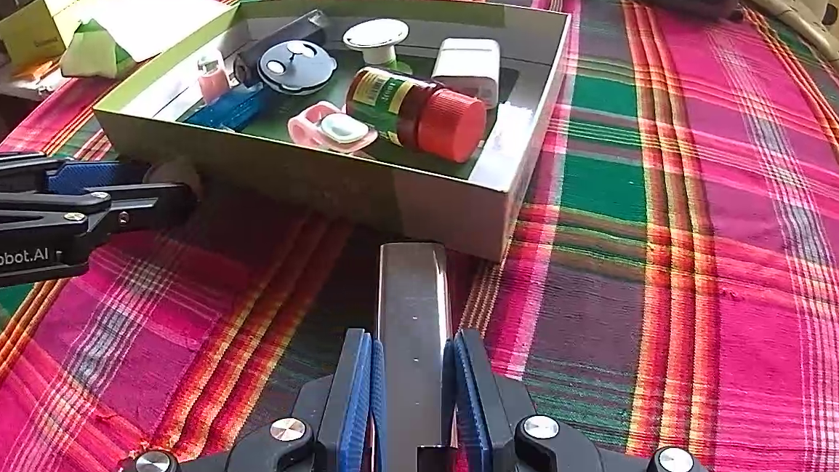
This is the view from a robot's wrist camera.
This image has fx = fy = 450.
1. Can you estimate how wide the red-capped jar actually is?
I'd estimate 0.029 meters.
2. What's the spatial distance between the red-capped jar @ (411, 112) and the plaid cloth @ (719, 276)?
Roughly 0.140 meters in a straight line.
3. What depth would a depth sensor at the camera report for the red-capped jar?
Somewhere near 0.178 meters.
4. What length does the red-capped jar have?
Best guess, 0.062 meters.
